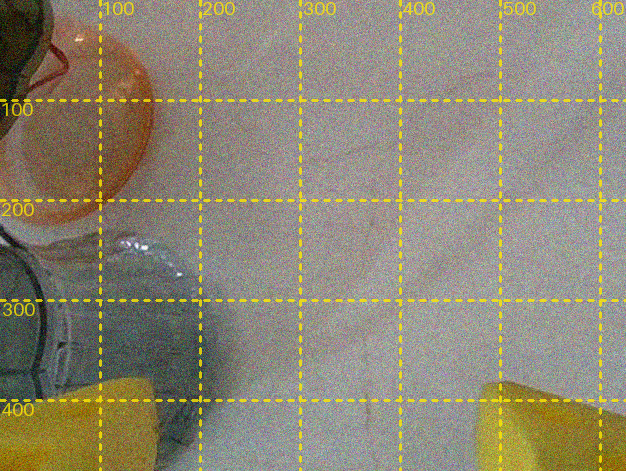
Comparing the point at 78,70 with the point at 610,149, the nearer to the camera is the point at 610,149.
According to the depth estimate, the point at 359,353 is 0.255 m from the camera.
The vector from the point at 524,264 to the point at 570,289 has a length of 0.019 m.
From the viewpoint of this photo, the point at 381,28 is 0.283 m away.
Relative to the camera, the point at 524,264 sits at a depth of 0.244 m.
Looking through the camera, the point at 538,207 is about 0.247 m away.
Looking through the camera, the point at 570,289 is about 0.238 m away.
